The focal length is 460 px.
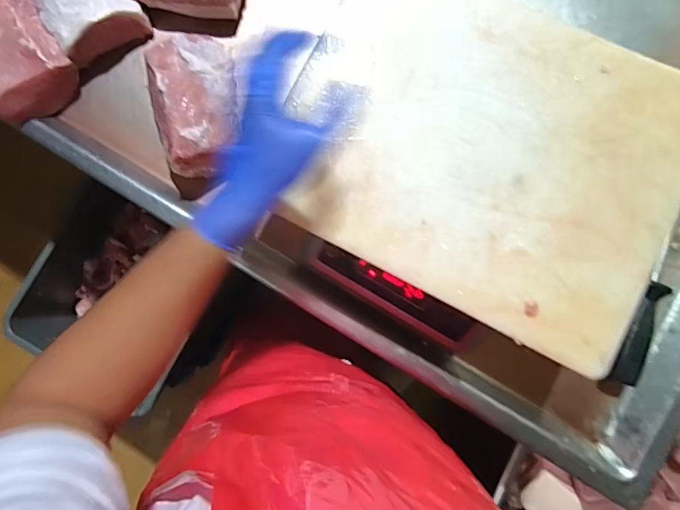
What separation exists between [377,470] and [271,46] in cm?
30.6

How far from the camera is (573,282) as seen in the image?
17.94 inches

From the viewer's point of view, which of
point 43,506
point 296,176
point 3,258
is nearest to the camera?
point 43,506

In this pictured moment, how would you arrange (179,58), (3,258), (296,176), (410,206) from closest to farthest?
(296,176), (410,206), (179,58), (3,258)

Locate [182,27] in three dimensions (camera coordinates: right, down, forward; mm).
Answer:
(-221, -320, 587)

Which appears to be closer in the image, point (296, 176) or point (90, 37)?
point (296, 176)

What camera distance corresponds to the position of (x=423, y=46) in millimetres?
462

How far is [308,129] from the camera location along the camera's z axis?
0.349 metres

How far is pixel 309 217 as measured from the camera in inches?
17.67

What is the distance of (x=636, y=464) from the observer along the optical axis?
1.880 ft

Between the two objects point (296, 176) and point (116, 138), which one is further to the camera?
point (116, 138)

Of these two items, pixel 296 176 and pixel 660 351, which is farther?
pixel 660 351

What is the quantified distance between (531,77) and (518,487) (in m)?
0.878

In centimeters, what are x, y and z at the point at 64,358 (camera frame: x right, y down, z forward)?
(-19.6, 7.2, 31.4)

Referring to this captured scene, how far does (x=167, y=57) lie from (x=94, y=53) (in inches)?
5.23

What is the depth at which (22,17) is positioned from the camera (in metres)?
0.517

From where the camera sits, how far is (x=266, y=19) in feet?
1.936

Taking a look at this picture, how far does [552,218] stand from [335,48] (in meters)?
0.270

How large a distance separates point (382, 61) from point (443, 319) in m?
0.288

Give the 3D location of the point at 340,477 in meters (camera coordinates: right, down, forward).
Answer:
(-0.002, 0.111, 0.251)

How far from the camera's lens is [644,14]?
1.983ft

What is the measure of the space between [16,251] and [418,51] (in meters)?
1.545

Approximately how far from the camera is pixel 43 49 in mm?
515
